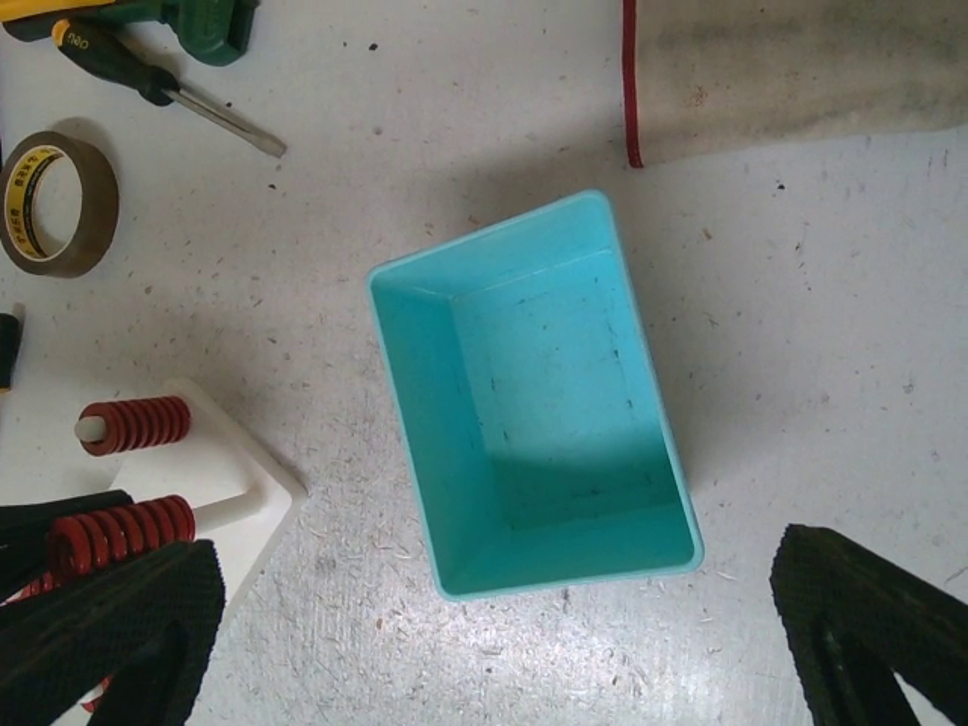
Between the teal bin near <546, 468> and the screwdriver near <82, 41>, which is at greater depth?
the screwdriver
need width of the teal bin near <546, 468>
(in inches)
4.7 in
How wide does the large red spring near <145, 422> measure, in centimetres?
2.7 cm
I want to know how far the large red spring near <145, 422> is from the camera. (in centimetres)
33.5 cm
